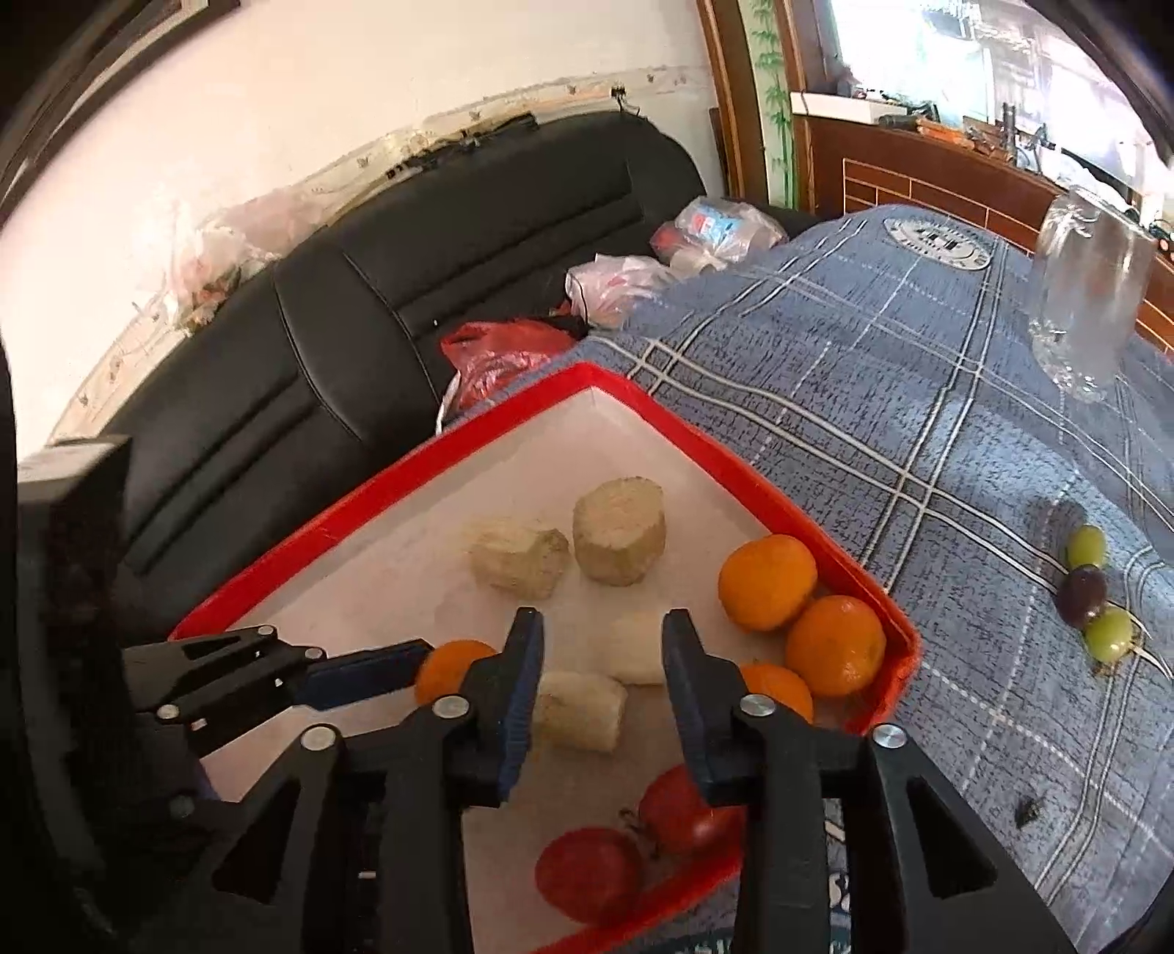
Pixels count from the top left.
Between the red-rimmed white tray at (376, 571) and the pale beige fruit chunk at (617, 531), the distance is 12.2 centimeters.
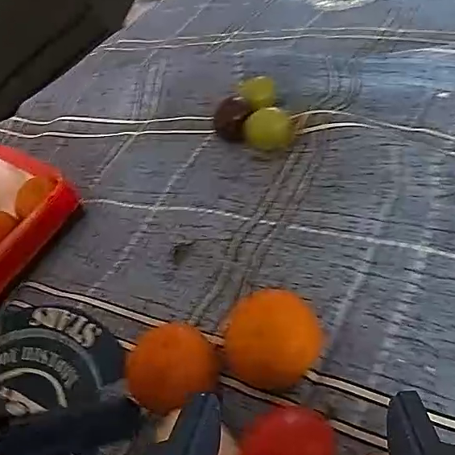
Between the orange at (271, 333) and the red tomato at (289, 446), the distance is 4.2 centimeters.
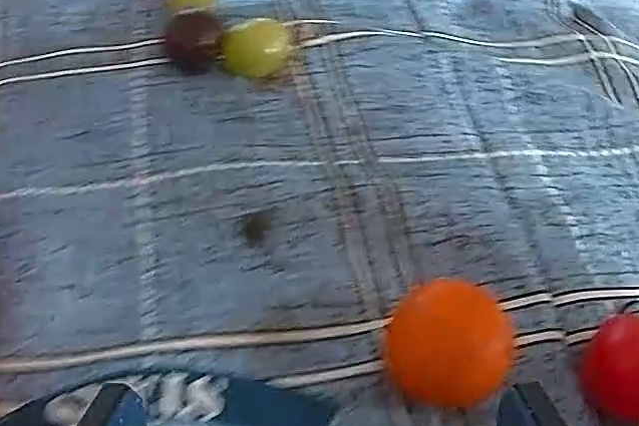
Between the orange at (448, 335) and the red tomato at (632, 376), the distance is 5.8 centimeters.
